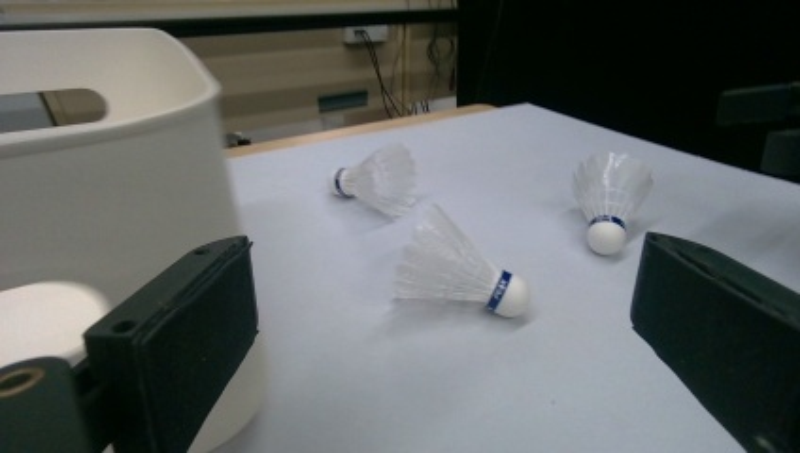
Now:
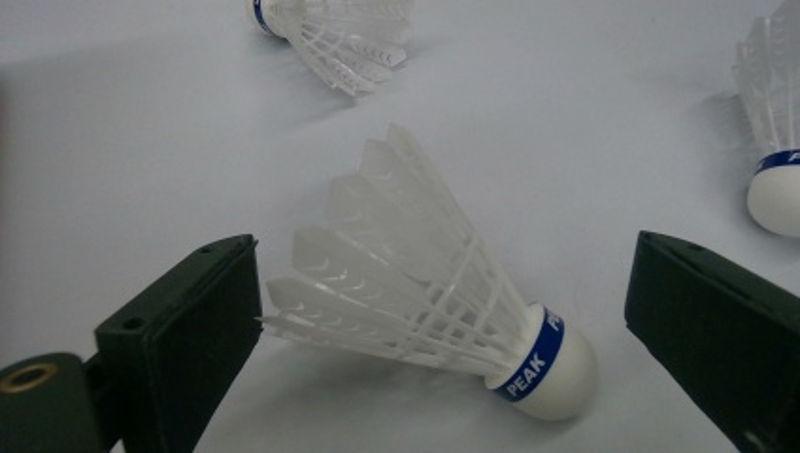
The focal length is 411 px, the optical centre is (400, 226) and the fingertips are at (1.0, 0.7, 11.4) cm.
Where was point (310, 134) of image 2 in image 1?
[374, 235]
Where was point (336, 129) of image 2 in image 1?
[387, 231]
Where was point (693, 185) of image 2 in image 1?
[566, 242]
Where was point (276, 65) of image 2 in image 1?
[346, 207]
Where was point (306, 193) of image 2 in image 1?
[380, 257]
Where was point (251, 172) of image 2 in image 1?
[349, 251]
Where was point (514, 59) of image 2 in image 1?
[470, 199]
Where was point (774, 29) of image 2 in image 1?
[588, 167]
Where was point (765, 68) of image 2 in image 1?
[586, 183]
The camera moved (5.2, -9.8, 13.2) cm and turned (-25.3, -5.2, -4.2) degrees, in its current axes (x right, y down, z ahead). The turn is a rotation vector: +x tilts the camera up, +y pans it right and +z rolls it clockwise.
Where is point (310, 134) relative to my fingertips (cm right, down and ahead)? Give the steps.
Same point in image 1: (374, 235)
Lens distortion: small
With the camera's turn undone = (374, 235) rotated by (25.3, 5.2, 4.2) degrees = (418, 42)
Disparity in x = 418 - 310 = 108 px
Pixels from centre = 418 - 400 = 18 px
Depth = (focal length · move right - pixels from centre · move ahead) / disparity = (411 · 5.2 - 18 · 13.2) / 108 = (2137.2 - 237.6) / 108 = 1899.6 / 108 = 17.6 cm
Right of the camera = (x - centre x) · depth / focal length = (310 - 400) · 17.6 / 411 = -3.9 cm
Down from the camera = (y - centre y) · depth / focal length = (134 - 226) · 17.6 / 411 = -3.9 cm
From the fingertips = (right, down, depth) - fingertips = (-3.9, -3.9, 17.6) - (1.0, 0.7, 11.4) = (-4.9, -4.6, 6.2) cm
Between the fingers? no
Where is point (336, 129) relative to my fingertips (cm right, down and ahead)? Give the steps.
Same point in image 1: (387, 231)
Lens distortion: small
With the camera's turn undone = (387, 231) rotated by (25.3, 5.2, 4.2) degrees = (432, 38)
Disparity in x = 432 - 336 = 96 px
Pixels from centre = 432 - 400 = 32 px
Depth = (focal length · move right - pixels from centre · move ahead) / disparity = (411 · 5.2 - 32 · 13.2) / 96 = (2137.2 - 422.4) / 96 = 1714.8 / 96 = 17.9 cm
Right of the camera = (x - centre x) · depth / focal length = (336 - 400) · 17.9 / 411 = -2.8 cm
Down from the camera = (y - centre y) · depth / focal length = (129 - 226) · 17.9 / 411 = -4.2 cm
From the fingertips = (right, down, depth) - fingertips = (-2.8, -4.2, 17.9) - (1.0, 0.7, 11.4) = (-3.8, -4.9, 6.5) cm
Between the fingers? no
